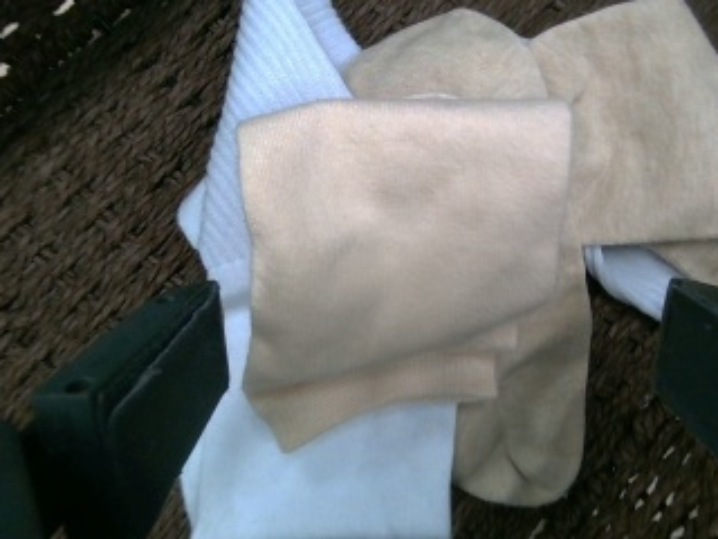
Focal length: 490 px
Tell me the distance between the white sock located at 333,472 and the spot at 656,48.
Answer: About 175 mm.
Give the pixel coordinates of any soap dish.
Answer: No soap dish visible.
Where in the image can you see a folded beige sock?
Answer: 404,270
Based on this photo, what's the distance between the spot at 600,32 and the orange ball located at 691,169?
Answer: Not in the image.
